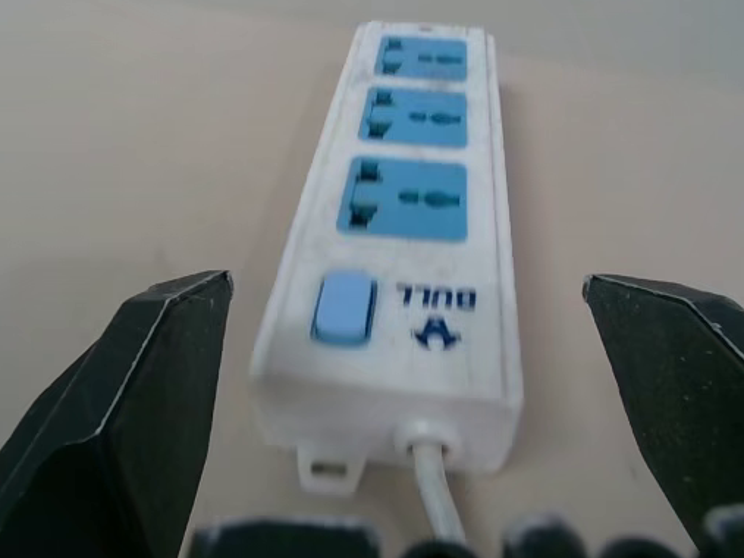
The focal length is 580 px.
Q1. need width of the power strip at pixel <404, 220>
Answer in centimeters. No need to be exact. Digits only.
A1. 6

